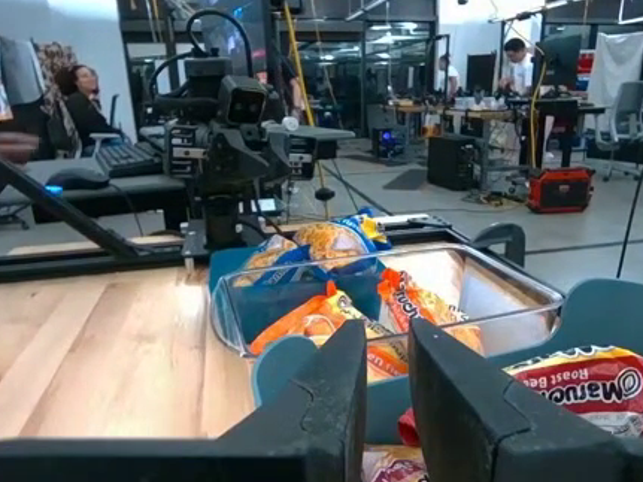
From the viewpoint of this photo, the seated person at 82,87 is 408 centimetres away.
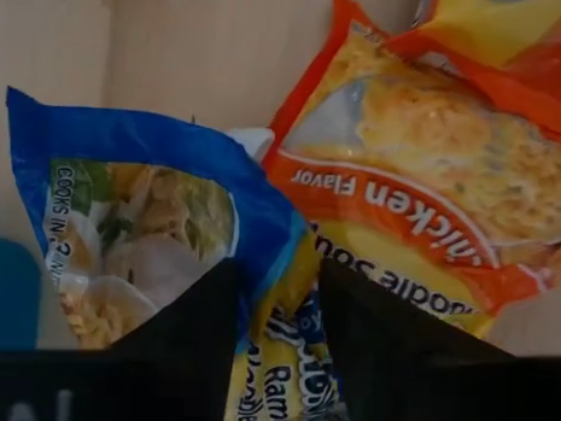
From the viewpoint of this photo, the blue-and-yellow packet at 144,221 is 10 centimetres away.
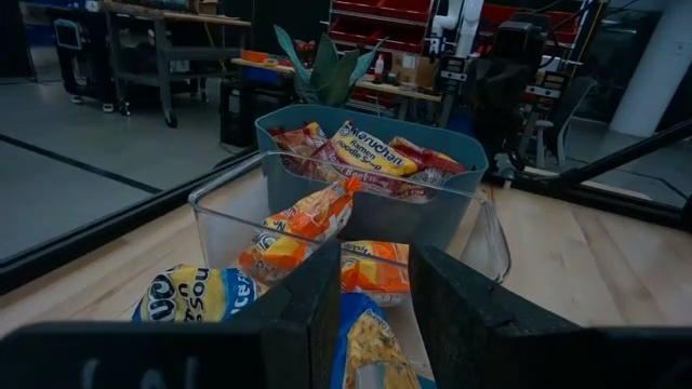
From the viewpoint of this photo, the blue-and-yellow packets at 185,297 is 17 centimetres away.
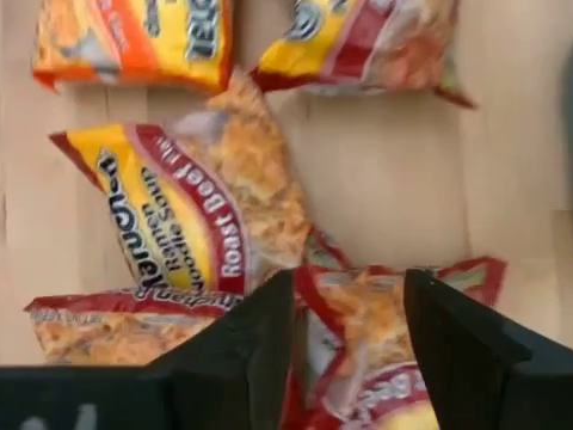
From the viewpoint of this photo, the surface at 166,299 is 17 centimetres away.
